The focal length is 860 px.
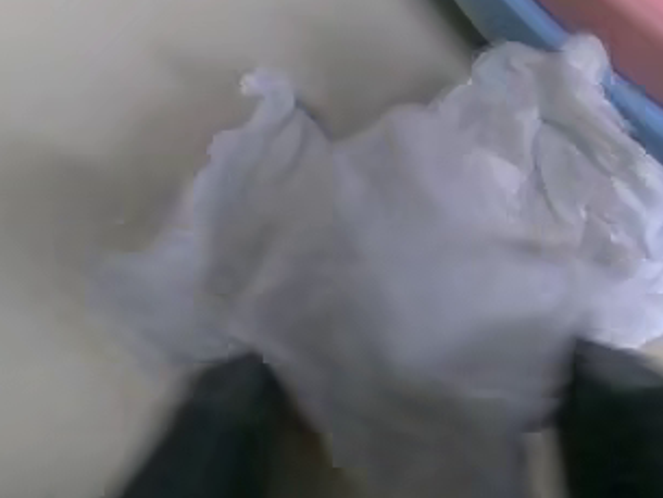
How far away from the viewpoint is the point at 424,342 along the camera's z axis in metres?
0.085

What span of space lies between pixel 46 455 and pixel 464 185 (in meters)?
0.060

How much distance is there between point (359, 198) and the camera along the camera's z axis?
0.092 meters

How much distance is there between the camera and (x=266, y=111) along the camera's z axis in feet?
0.339

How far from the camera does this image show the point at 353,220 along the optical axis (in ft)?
0.297

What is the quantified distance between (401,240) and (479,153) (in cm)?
1.4

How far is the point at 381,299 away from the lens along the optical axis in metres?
0.087

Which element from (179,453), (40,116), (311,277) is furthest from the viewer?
(40,116)

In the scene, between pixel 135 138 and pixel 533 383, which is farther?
pixel 135 138

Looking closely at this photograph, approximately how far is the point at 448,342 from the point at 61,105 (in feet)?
0.245

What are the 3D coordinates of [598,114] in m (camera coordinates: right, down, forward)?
(0.031, -0.015, 0.101)

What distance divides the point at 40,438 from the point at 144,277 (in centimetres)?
2.6

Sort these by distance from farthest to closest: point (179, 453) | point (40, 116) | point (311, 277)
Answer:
point (40, 116) > point (311, 277) > point (179, 453)

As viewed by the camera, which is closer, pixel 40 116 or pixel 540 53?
pixel 540 53

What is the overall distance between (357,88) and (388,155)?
4.5 centimetres

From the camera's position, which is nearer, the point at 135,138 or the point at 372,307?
the point at 372,307

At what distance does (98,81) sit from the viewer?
132 mm

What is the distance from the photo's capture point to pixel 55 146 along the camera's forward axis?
0.126 m

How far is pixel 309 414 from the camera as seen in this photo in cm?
9.0

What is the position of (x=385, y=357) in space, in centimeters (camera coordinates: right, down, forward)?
(0.5, 1.1, 8.6)

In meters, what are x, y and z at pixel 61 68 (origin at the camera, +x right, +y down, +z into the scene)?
(-0.041, -0.027, 0.132)

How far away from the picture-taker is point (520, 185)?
0.094 meters
